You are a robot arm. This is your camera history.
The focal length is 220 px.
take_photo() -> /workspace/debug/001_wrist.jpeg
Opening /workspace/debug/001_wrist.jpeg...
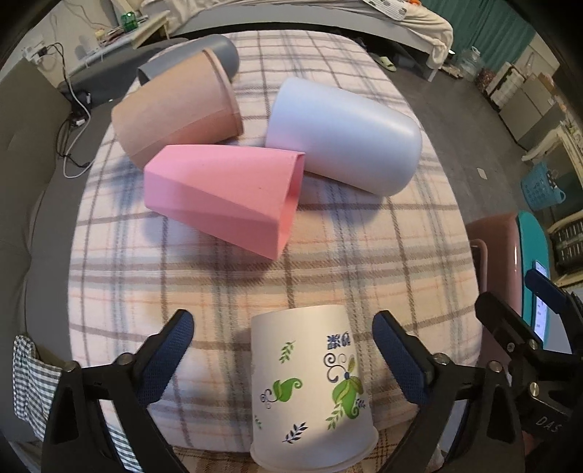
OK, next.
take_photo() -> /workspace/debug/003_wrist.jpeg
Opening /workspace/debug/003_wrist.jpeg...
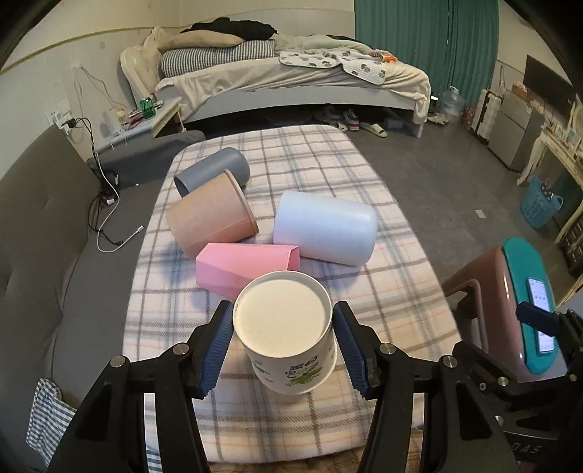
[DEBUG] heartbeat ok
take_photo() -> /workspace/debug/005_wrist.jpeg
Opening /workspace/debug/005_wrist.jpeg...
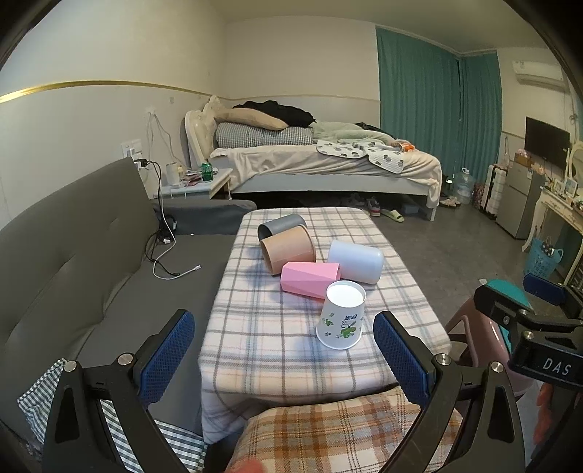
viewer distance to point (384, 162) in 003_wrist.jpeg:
1.233 meters
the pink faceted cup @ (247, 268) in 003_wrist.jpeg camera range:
0.196 meters
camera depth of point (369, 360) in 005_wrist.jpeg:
0.273 meters
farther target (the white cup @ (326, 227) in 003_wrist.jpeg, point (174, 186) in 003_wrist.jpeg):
Point (174, 186) in 003_wrist.jpeg
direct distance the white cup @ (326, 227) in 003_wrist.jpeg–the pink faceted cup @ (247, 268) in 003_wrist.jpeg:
0.084 meters
